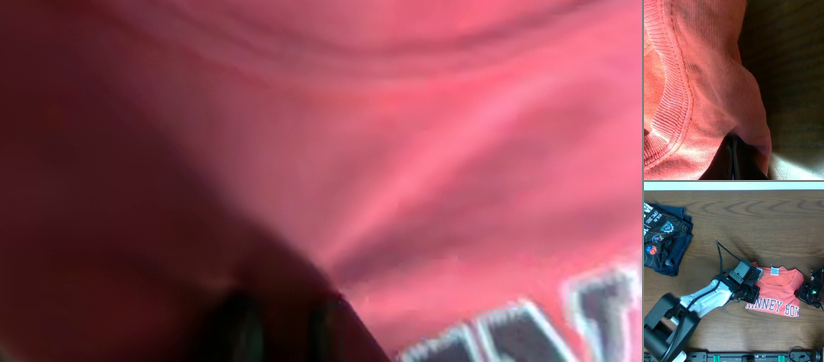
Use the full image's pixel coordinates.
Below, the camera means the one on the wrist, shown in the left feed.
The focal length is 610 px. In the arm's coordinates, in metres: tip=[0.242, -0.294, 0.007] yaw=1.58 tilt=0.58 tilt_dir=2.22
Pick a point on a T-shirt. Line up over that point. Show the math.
T-shirt: pixel (241, 53)
Where the gripper would land: (241, 289)
Error right in the picture: about 0.001 m
Error up in the picture: about 0.042 m
Picture right, in the arm's axes = (cos(yaw), sin(yaw)) = (cos(1.58), sin(1.58)) = (-0.009, 1.000)
Picture up, in the arm's axes = (-sin(yaw), cos(yaw)) = (-1.000, -0.009)
Move = error right * picture right + error up * picture up = 0.001 * (-0.009, 1.000) + 0.042 * (-1.000, -0.009) = (-0.042, 0.001) m
Target = tip + move = (0.242, -0.294) + (-0.042, 0.001) = (0.200, -0.293) m
Distance to move = sqrt((-0.042)^2 + 0.001^2) = 0.042 m
Lined up before the move (within 0.02 m)? 0.042 >= 0.02, so no
